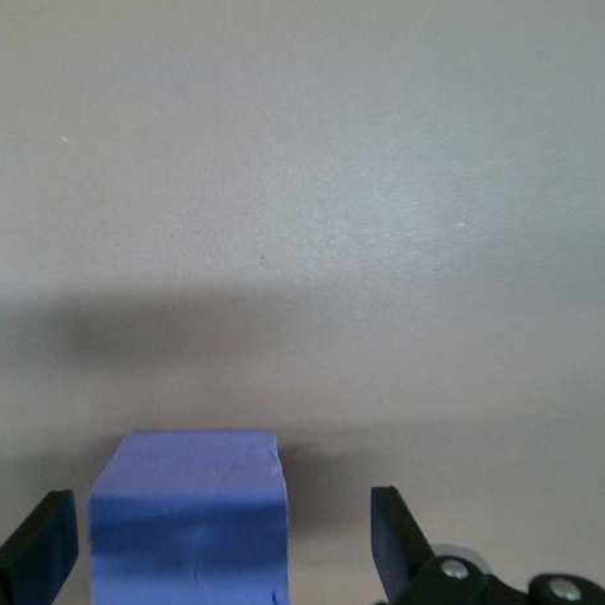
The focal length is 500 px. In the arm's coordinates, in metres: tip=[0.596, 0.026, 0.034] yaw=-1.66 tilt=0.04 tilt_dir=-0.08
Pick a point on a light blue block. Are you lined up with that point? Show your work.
Light blue block: at (187, 517)
Spot straight below the gripper: (225, 495)
Gap right in the picture ≈ -0.009 m
Gap up in the picture ≈ 0.002 m
Picture right, in the arm's axes = (cos(yaw), sin(yaw)) = (cos(-1.66), sin(-1.66)) = (-0.089, -0.996)
Picture up, in the arm's axes = (-sin(yaw), cos(yaw)) = (0.996, -0.089)
Move = gap right · picture right + gap up · picture up = -0.009 · (-0.089, -0.996) + 0.002 · (0.996, -0.089) = (0.003, 0.009) m
Target = tip + move = (0.596, 0.026) + (0.003, 0.009) = (0.599, 0.035) m
Distance to move = √(0.003² + 0.009²) = 0.009 m
Lined up (within 0.02 m)? 0.009 < 0.02, so yes
